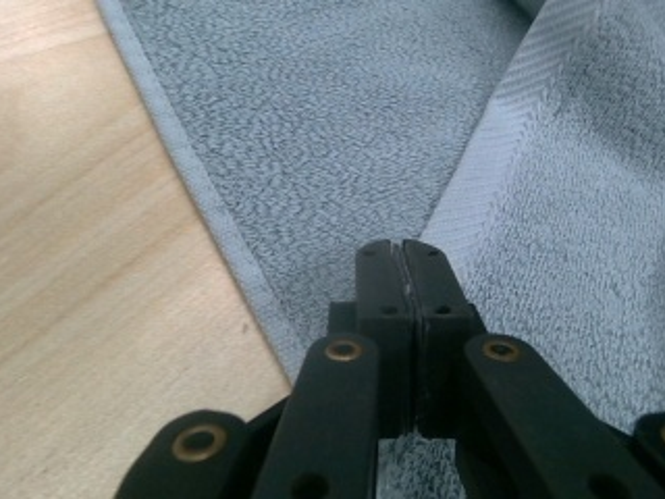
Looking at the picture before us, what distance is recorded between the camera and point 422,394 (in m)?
0.079

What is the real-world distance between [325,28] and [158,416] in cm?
14.6

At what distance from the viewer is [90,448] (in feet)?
0.316

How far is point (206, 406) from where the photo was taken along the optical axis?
0.346ft

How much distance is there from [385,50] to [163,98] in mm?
88

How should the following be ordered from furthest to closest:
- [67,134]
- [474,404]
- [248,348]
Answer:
[67,134] > [248,348] > [474,404]

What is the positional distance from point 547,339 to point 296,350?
6.6 centimetres

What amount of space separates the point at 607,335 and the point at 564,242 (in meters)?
0.033

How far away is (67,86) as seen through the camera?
5.49 inches

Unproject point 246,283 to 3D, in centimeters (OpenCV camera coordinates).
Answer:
(-1.9, 0.8, 10.1)

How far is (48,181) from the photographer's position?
0.123 m

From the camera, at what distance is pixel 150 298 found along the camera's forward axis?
114mm

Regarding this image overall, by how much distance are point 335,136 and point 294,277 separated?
5.9 centimetres

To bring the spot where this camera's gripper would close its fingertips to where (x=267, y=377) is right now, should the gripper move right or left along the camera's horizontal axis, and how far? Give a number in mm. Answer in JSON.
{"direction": "left", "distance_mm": 29}

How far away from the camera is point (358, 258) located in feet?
0.315

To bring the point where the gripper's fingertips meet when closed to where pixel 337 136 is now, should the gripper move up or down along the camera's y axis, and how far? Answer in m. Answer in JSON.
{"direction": "up", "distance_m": 0.044}

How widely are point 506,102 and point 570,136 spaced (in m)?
0.028

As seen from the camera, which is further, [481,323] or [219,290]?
[219,290]

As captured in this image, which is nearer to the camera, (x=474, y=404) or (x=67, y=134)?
(x=474, y=404)

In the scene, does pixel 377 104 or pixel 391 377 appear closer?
pixel 391 377

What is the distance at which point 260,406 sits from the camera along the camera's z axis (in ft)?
0.353

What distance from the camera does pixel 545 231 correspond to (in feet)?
0.466

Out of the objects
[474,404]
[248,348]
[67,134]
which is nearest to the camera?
[474,404]

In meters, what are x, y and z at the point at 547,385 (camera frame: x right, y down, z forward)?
(0.030, 0.019, 0.061)

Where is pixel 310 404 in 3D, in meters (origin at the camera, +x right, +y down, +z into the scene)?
(-0.003, 0.021, 0.060)

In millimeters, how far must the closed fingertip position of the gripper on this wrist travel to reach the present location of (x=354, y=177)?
39

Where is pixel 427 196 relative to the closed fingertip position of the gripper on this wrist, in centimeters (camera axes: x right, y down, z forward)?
(1.5, -2.4, 2.8)
